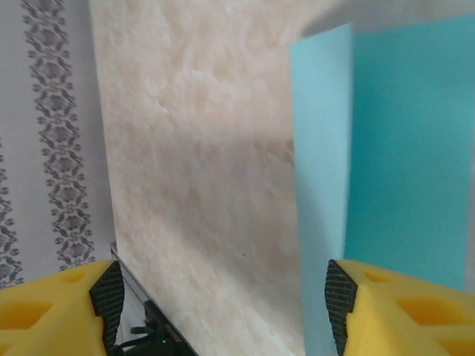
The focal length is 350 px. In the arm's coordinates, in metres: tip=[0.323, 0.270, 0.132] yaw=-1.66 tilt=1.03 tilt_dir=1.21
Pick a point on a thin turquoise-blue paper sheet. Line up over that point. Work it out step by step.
Thin turquoise-blue paper sheet: pixel (385, 98)
Spot straight below the gripper: (453, 192)
Error right in the picture ≈ -0.037 m
Error up in the picture ≈ 0.039 m
Picture right, in the arm's axes = (cos(yaw), sin(yaw)) = (cos(-1.66), sin(-1.66)) = (-0.089, -0.996)
Picture up, in the arm's axes = (-sin(yaw), cos(yaw)) = (0.996, -0.089)
Move = error right × picture right + error up × picture up = -0.037 × (-0.089, -0.996) + 0.039 × (0.996, -0.089) = (0.042, 0.033) m
Target = tip + move = (0.323, 0.270) + (0.042, 0.033) = (0.365, 0.303) m
Distance to move = √(0.042² + 0.033²) = 0.053 m
Lined up before moving (within 0.02 m)? 0.053 ≥ 0.02, so no
